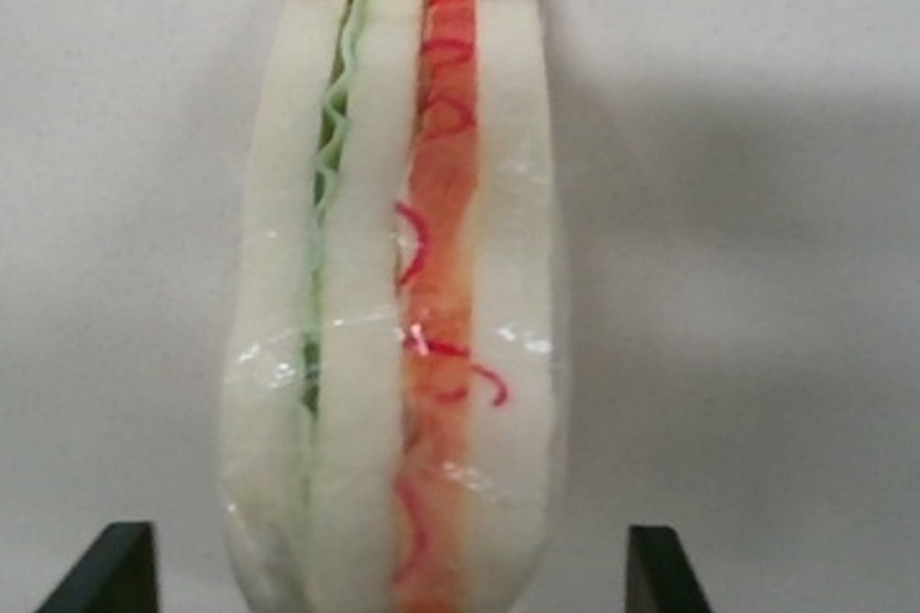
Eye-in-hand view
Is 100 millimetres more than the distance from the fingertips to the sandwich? yes
